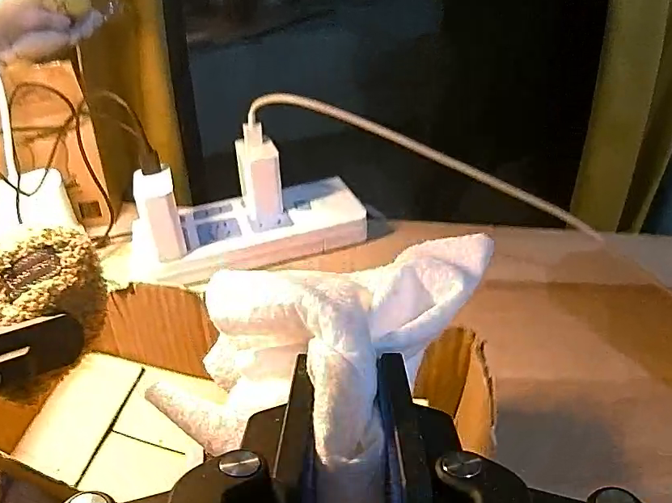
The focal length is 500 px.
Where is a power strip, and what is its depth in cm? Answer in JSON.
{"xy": [323, 214], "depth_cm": 40.6}
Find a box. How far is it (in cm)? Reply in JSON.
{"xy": [68, 443], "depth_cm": 24.4}
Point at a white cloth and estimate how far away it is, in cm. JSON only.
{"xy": [270, 316], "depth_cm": 12.8}
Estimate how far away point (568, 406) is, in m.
0.268
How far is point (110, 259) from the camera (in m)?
0.401
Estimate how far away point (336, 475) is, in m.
0.090
